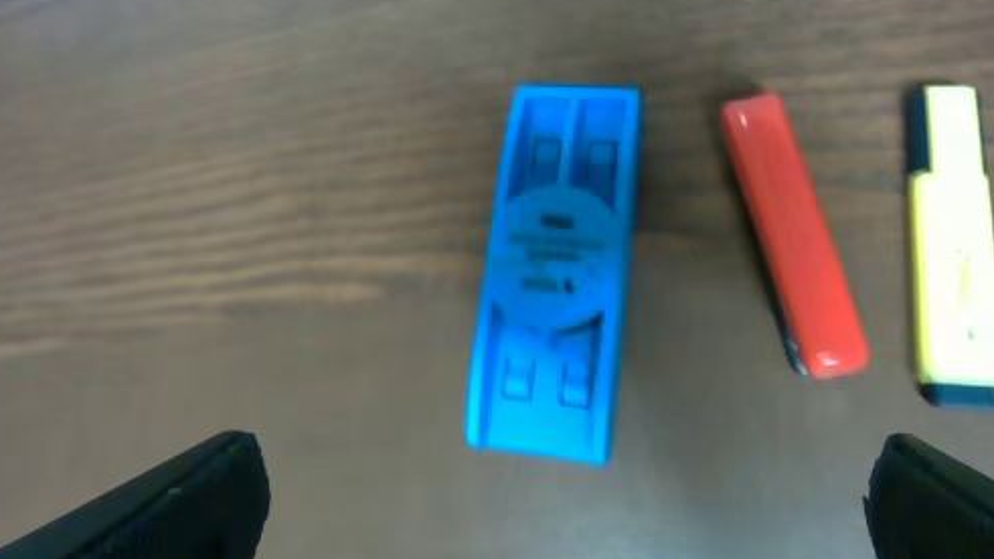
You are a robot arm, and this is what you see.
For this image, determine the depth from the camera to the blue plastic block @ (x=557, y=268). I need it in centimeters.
24 cm
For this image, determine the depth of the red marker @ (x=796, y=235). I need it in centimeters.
22 cm
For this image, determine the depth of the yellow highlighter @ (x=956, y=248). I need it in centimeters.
23 cm
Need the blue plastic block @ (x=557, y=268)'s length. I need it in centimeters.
14 cm
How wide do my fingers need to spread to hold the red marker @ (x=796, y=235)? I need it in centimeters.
2 cm
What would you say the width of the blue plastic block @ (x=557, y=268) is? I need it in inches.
2 in
